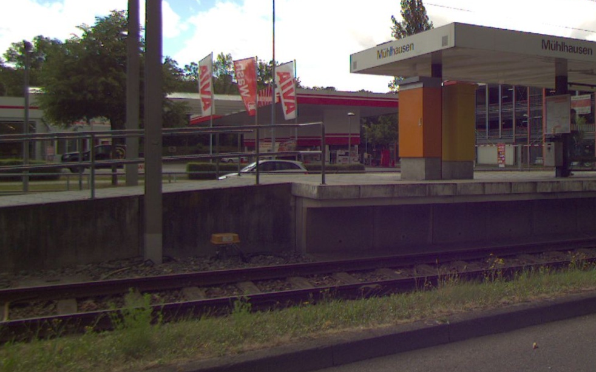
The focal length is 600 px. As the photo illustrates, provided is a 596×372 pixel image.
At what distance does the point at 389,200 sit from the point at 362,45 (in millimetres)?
4712

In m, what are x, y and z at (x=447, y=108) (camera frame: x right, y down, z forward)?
(3.13, -1.55, 12.18)

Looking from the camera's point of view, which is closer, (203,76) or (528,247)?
(528,247)

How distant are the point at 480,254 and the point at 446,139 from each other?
384cm

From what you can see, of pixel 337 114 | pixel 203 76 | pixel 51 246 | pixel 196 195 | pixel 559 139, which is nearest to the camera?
pixel 51 246

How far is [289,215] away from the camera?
32.0 feet

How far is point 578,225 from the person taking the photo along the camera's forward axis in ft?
38.6

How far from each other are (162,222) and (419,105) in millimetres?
5445

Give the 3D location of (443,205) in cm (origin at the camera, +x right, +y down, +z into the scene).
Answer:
(259, 35, 1044)

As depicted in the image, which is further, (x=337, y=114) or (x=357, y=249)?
(x=337, y=114)

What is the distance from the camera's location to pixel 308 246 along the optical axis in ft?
31.2

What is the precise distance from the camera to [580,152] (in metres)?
14.3

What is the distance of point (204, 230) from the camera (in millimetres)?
9351

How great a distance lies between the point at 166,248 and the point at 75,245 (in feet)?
3.92

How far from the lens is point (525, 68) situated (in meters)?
13.1

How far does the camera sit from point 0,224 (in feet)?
27.5

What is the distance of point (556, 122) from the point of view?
13.6 m

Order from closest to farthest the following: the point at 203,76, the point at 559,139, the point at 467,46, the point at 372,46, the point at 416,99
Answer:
the point at 467,46
the point at 416,99
the point at 372,46
the point at 559,139
the point at 203,76

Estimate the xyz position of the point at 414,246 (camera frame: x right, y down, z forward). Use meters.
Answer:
(1.98, 0.98, 9.97)

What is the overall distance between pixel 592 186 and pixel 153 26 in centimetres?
845

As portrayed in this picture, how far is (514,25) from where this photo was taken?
10.4 meters

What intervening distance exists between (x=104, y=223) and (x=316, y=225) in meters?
3.05

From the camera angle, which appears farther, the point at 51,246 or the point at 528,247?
the point at 528,247
